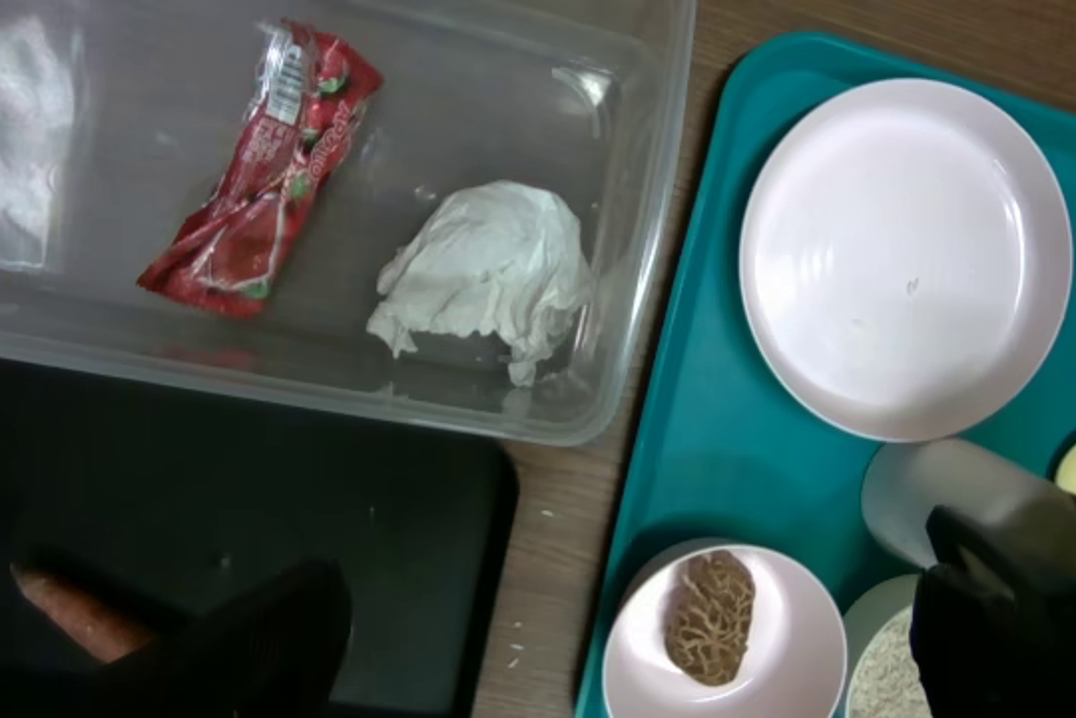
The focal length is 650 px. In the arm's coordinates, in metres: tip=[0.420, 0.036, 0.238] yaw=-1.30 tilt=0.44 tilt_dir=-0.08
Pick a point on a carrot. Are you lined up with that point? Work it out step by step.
Carrot: pixel (98, 627)
Where the gripper would land: (568, 435)
Gap right in the image ~ -0.212 m
Gap up in the image ~ -0.101 m
Image right, in the arm's axes = (cos(yaw), sin(yaw)) = (cos(-1.30), sin(-1.30)) = (0.267, -0.964)
Image up, in the arm's axes = (-sin(yaw), cos(yaw)) = (0.964, 0.267)
Move = gap right * image right + gap up * image up = -0.212 * (0.267, -0.964) + (-0.101) * (0.964, 0.267) = (-0.154, 0.177) m
Goal = tip + move = (0.420, 0.036) + (-0.154, 0.177) = (0.266, 0.213) m
Distance to move = sqrt((-0.154)**2 + 0.177**2) = 0.235 m
Lined up (within 0.02 m)? 0.235 >= 0.02, so no
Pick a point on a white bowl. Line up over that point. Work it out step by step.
White bowl: pixel (788, 685)
Where the gripper would land: (568, 435)
Gap right in the image ~ 0.119 m
Gap up in the image ~ -0.145 m
Image right, in the arm's axes = (cos(yaw), sin(yaw)) = (cos(-1.30), sin(-1.30)) = (0.267, -0.964)
Image up, in the arm's axes = (-sin(yaw), cos(yaw)) = (0.964, 0.267)
Move = gap right * image right + gap up * image up = 0.119 * (0.267, -0.964) + (-0.145) * (0.964, 0.267) = (-0.108, -0.153) m
Goal = tip + move = (0.420, 0.036) + (-0.108, -0.153) = (0.312, -0.117) m
Distance to move = sqrt((-0.108)**2 + (-0.153)**2) = 0.187 m
Lined up already (within 0.02 m)? 0.187 >= 0.02, so no
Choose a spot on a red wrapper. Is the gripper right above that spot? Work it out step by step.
Red wrapper: pixel (218, 268)
Where the gripper would land: (568, 435)
Gap right in the image ~ -0.151 m
Gap up in the image ~ 0.065 m
Image right, in the arm's axes = (cos(yaw), sin(yaw)) = (cos(-1.30), sin(-1.30)) = (0.267, -0.964)
Image up, in the arm's axes = (-sin(yaw), cos(yaw)) = (0.964, 0.267)
Move = gap right * image right + gap up * image up = -0.151 * (0.267, -0.964) + 0.065 * (0.964, 0.267) = (0.022, 0.163) m
Goal = tip + move = (0.420, 0.036) + (0.022, 0.163) = (0.442, 0.199) m
Distance to move = sqrt(0.022**2 + 0.163**2) = 0.164 m
Lined up (within 0.02 m)? 0.164 >= 0.02, so no
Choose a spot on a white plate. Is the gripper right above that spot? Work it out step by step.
White plate: pixel (907, 260)
Where the gripper would land: (568, 435)
Gap right in the image ~ 0.190 m
Gap up in the image ~ 0.078 m
Image right, in the arm's axes = (cos(yaw), sin(yaw)) = (cos(-1.30), sin(-1.30)) = (0.267, -0.964)
Image up, in the arm's axes = (-sin(yaw), cos(yaw)) = (0.964, 0.267)
Move = gap right * image right + gap up * image up = 0.190 * (0.267, -0.964) + 0.078 * (0.964, 0.267) = (0.126, -0.162) m
Goal = tip + move = (0.420, 0.036) + (0.126, -0.162) = (0.546, -0.126) m
Distance to move = sqrt(0.126**2 + (-0.162)**2) = 0.205 m
Lined up (within 0.02 m)? 0.205 >= 0.02, so no
